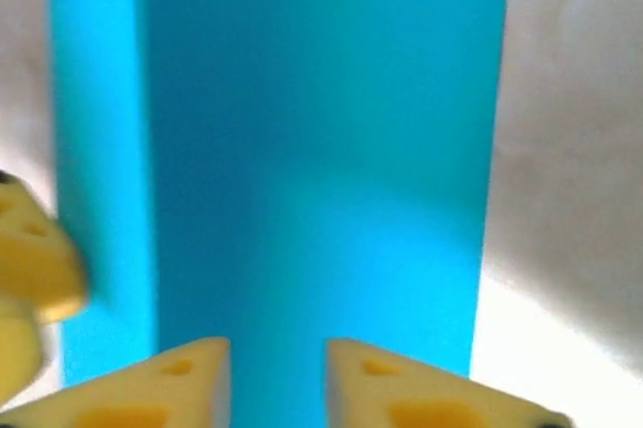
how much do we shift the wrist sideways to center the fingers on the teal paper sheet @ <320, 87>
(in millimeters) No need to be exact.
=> About 9 mm right.
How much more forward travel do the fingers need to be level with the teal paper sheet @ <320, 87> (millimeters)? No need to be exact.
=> Roughly 52 mm ahead of the tips.
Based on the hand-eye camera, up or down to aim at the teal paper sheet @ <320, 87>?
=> Looks like up.
